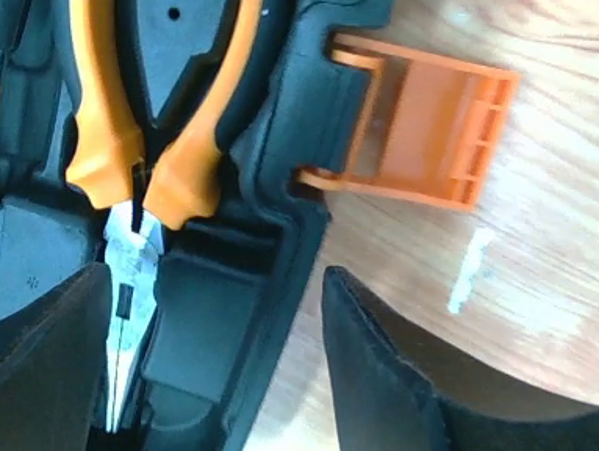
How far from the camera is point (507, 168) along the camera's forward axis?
163 millimetres

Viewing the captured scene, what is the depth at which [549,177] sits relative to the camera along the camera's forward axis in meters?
0.16

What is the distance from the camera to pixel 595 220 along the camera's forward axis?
0.16 metres

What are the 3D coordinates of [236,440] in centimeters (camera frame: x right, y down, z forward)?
(-1.7, 5.6, 15.9)

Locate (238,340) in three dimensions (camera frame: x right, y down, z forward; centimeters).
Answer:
(-1.6, 2.9, 15.6)

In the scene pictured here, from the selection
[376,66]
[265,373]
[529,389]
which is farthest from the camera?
[265,373]

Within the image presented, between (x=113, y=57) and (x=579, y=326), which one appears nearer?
(x=113, y=57)

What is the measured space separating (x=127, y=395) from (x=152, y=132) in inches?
3.16

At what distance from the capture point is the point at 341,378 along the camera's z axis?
12.3 cm

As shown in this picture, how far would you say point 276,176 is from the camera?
137mm

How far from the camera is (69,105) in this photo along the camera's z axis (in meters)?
0.16

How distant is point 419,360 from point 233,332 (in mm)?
74

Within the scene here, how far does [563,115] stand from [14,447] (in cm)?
14.2

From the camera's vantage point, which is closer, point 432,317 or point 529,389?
point 529,389

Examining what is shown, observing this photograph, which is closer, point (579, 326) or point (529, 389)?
point (529, 389)

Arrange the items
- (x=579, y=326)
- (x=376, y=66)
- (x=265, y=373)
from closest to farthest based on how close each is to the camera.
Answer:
1. (x=376, y=66)
2. (x=265, y=373)
3. (x=579, y=326)

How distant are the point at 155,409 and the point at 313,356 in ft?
0.18

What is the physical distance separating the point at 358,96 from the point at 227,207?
5.1 cm

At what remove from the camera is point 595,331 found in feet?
0.57

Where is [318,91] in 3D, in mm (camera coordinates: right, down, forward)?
(4, -29, 131)

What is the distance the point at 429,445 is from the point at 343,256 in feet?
0.35

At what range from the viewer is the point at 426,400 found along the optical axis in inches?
2.89

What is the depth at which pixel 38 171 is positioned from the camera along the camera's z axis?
0.548ft
